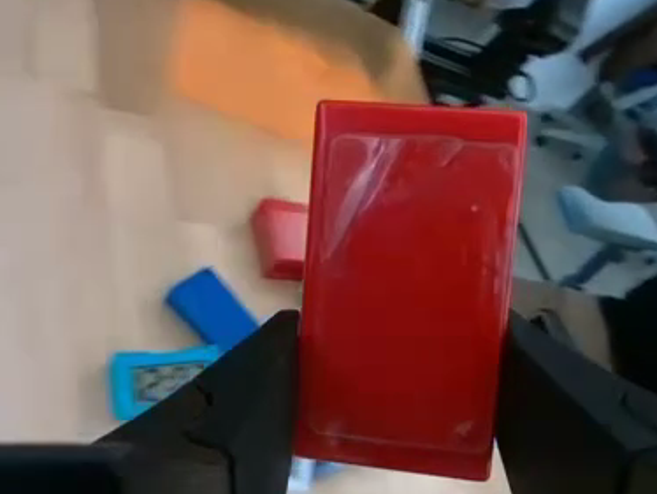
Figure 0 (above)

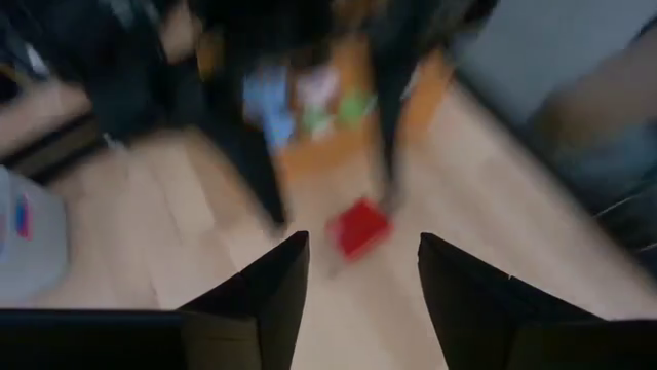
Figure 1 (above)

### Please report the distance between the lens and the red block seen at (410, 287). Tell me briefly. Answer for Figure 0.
Estimated at 3.7in.

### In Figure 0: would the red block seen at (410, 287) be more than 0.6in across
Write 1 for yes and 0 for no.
1

